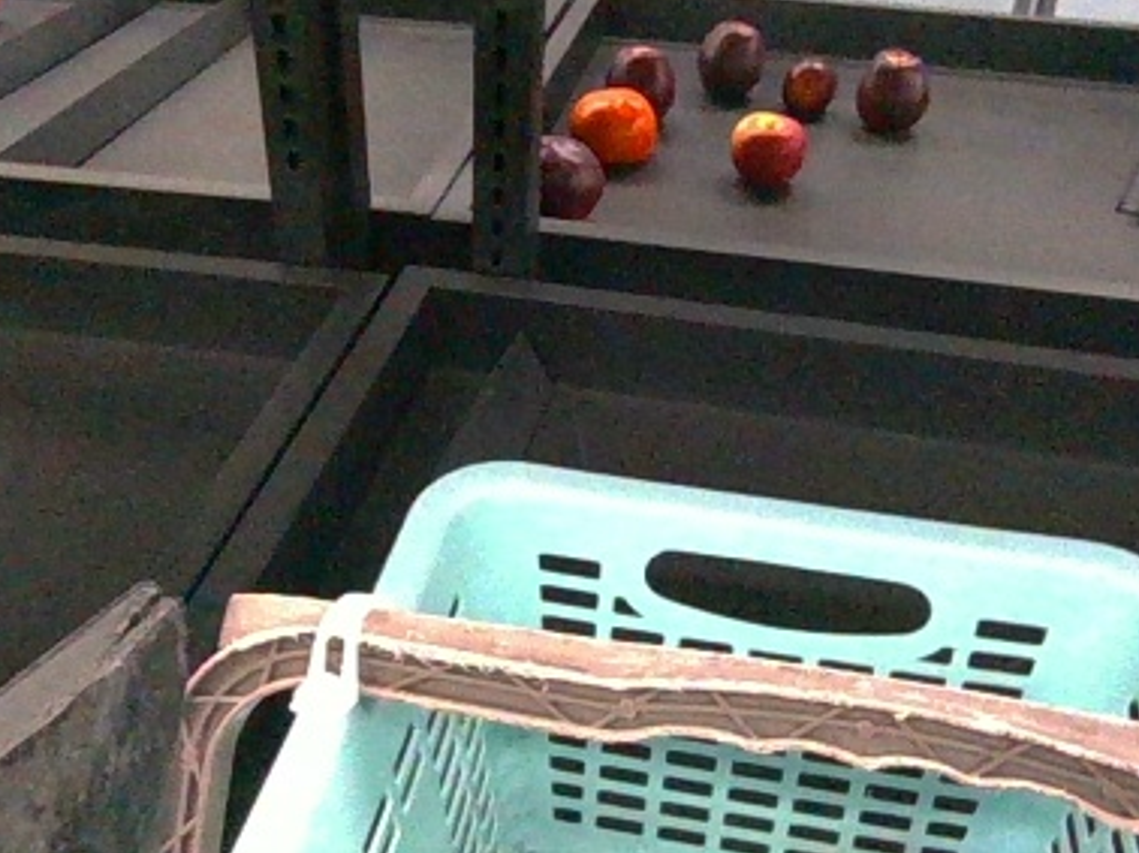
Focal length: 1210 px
5 centimeters of clearance, enough for the orange-red fruit at pixel (772,143)? -> no
